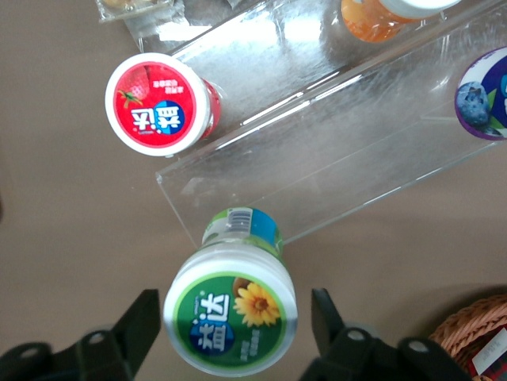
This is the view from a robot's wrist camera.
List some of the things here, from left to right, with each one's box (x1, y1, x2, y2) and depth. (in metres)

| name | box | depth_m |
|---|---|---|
| clear plastic package | [125, 0, 259, 53] | 0.310 |
| clear acrylic tray | [157, 0, 507, 245] | 0.188 |
| brown wicker basket | [430, 294, 507, 370] | 0.319 |

